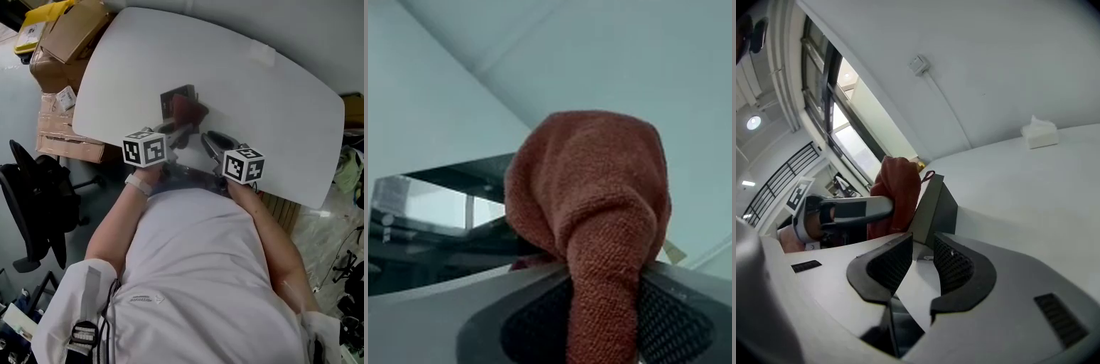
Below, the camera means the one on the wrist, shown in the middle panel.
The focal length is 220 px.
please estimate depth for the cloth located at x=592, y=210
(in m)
0.089 m.
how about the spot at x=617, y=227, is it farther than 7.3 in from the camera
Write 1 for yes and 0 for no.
0
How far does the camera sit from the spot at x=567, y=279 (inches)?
3.6 in.
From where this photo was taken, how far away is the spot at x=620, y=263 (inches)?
3.2 in.
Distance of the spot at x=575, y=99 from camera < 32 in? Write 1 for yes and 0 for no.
1
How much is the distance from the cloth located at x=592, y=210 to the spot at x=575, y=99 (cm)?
53.2 cm.
